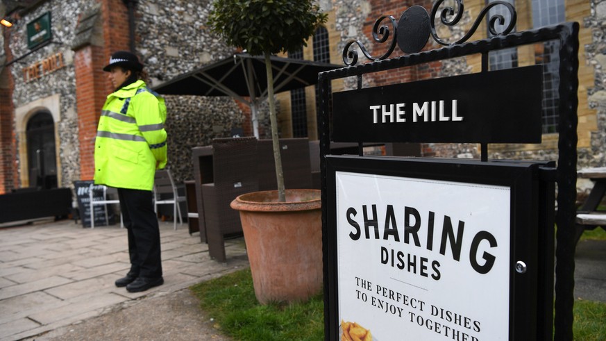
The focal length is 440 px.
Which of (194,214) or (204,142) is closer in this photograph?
(194,214)

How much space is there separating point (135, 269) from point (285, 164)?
75.1 inches

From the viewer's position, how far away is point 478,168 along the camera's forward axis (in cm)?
128

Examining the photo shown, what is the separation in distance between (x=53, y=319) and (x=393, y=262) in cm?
286

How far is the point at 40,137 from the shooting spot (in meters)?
10.9

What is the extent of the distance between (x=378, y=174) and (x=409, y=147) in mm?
5066

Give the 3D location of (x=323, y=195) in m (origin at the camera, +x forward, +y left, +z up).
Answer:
(1.87, -0.09, -0.11)

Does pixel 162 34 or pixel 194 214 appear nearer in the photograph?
pixel 194 214

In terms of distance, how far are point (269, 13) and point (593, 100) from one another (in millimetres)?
5484

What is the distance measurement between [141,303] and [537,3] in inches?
278

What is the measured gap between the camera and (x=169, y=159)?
910 centimetres

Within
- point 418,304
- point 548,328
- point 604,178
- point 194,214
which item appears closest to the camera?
point 548,328

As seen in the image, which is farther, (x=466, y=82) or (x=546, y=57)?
(x=546, y=57)

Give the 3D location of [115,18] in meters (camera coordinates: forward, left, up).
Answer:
(8.34, 3.53, 2.86)

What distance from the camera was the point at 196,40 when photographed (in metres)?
9.76

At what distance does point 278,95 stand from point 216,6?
25.2ft

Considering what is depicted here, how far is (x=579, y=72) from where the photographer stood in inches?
252

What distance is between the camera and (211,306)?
129 inches

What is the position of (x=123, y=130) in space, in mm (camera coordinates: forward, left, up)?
(3709, 1505, 331)

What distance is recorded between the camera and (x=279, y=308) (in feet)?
10.3

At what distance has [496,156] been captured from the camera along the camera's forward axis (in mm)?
7246

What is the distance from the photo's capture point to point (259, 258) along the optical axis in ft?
10.4

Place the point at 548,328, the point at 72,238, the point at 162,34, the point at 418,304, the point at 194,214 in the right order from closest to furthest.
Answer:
the point at 548,328
the point at 418,304
the point at 194,214
the point at 72,238
the point at 162,34
